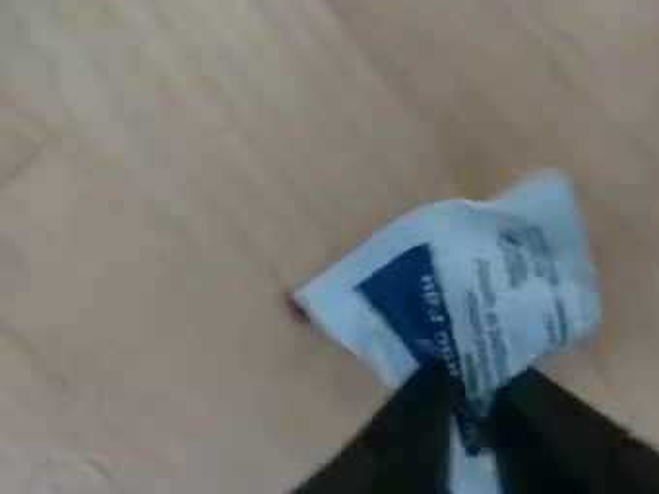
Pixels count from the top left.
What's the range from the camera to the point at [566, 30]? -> Its depth is about 3.4 in.
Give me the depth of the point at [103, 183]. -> Maybe 4.1 in.
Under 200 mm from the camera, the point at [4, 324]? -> yep
